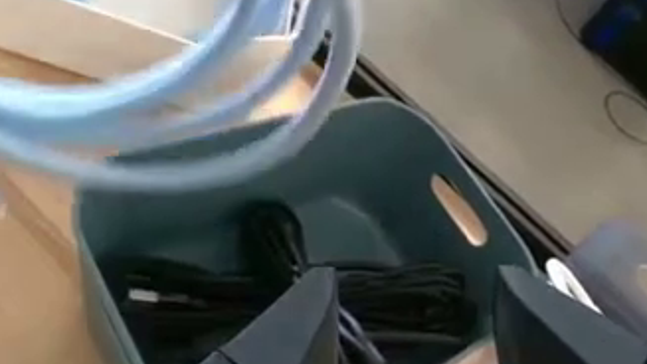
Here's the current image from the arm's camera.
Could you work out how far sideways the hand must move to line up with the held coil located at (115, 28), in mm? I'd say 148 mm to the left.
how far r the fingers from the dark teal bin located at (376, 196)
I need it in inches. 11.9 in in a straight line.
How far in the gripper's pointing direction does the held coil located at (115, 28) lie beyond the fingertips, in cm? 25.7 cm ahead.
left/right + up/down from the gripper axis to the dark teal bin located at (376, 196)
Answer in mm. You'd move 7 mm to the left and 90 mm down.
